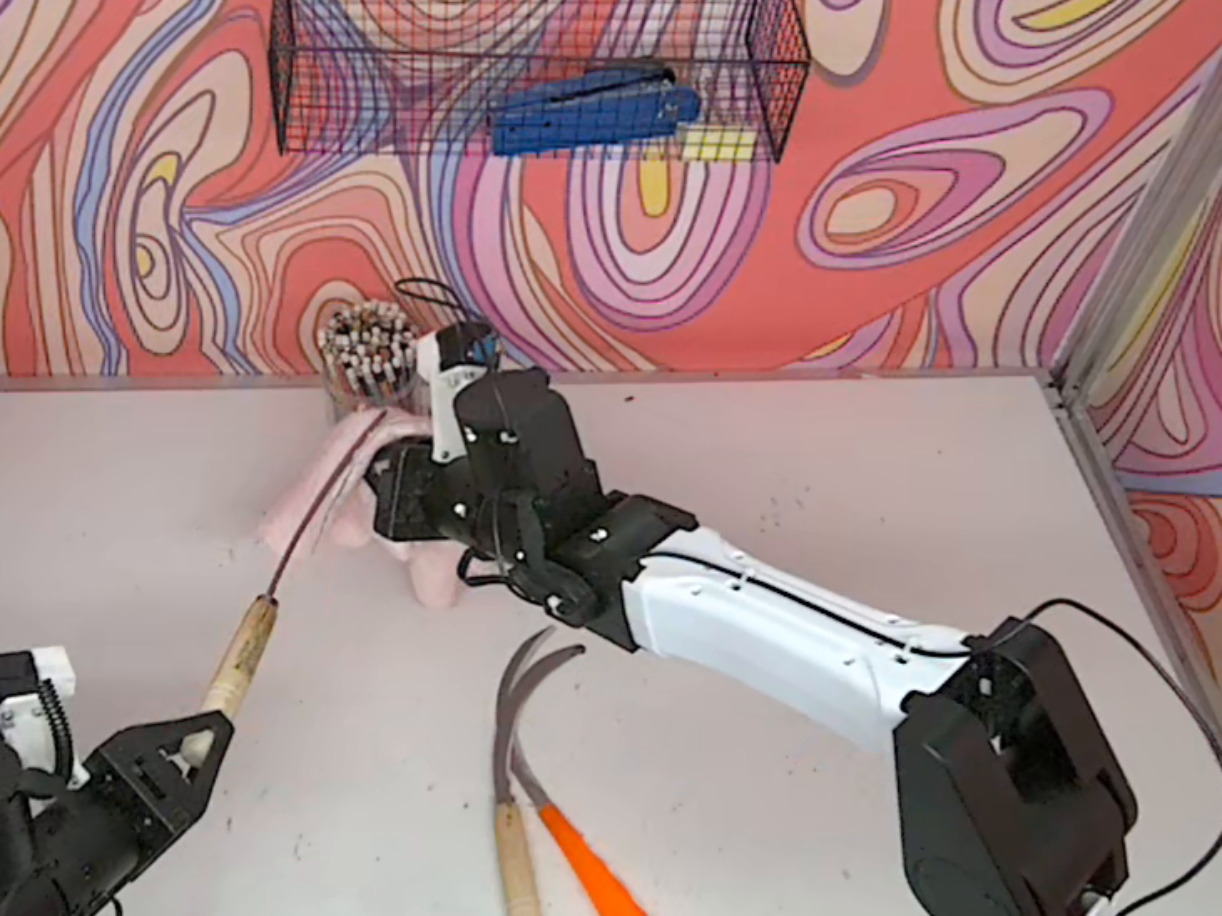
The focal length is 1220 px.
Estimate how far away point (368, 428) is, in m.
0.887
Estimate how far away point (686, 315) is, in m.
1.216
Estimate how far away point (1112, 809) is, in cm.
55.0
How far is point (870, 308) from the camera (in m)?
1.210
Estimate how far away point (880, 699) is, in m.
0.547
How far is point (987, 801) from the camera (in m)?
0.517
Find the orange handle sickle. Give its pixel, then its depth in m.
(617, 898), 0.886 m
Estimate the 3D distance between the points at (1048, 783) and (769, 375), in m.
0.758
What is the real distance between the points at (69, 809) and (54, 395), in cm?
68.6
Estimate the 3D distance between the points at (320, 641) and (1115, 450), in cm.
81.3
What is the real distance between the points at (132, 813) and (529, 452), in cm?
29.4
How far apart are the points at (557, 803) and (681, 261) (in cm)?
53.6
